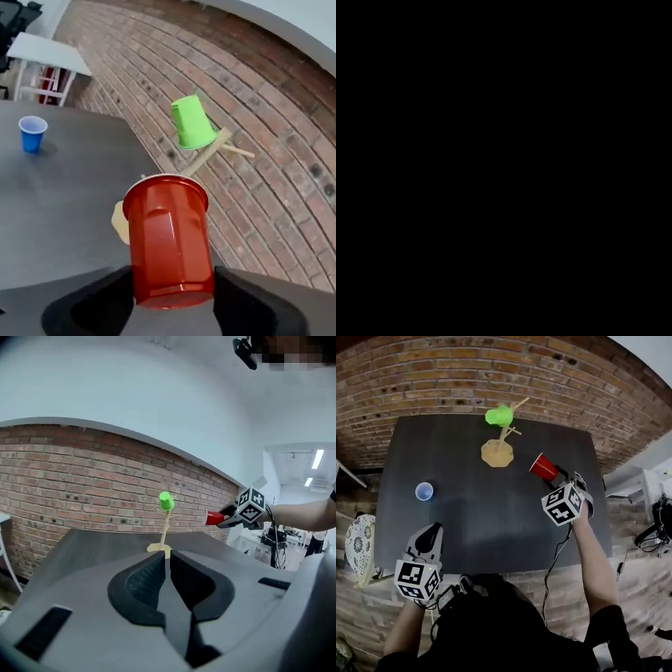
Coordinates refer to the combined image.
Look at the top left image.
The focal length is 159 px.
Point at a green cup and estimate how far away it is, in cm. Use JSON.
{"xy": [192, 123], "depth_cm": 25.0}
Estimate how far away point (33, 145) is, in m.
0.341
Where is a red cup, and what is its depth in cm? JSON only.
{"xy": [166, 241], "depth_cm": 8.5}
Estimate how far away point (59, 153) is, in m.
0.417
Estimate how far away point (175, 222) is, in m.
0.091
